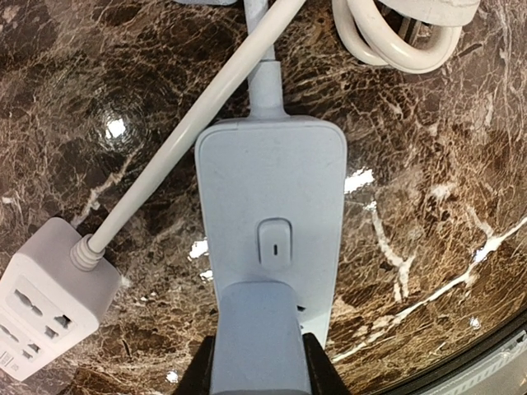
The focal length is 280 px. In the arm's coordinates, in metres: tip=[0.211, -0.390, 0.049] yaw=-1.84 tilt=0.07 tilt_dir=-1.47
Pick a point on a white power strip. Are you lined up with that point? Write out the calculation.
White power strip: pixel (53, 304)
Going straight down, the gripper lands at: (257, 282)
Gap right in the picture ≈ -0.089 m
Gap up in the picture ≈ 0.010 m (measured in the arm's xy plane; from this camera angle, the point appears below the landing spot)
Picture right, in the arm's axes = (cos(yaw), sin(yaw)) = (cos(-1.84), sin(-1.84)) = (-0.266, -0.964)
Picture up, in the arm's axes = (-sin(yaw), cos(yaw)) = (0.964, -0.266)
Move = gap right * picture right + gap up * picture up = -0.089 * (-0.266, -0.964) + 0.010 * (0.964, -0.266) = (0.033, 0.083) m
Goal = tip + move = (0.211, -0.390) + (0.033, 0.083) = (0.244, -0.307) m
Length of the move = sqrt(0.033^2 + 0.083^2) = 0.089 m
Lined up (within 0.02 m)? 0.089 >= 0.02, so no
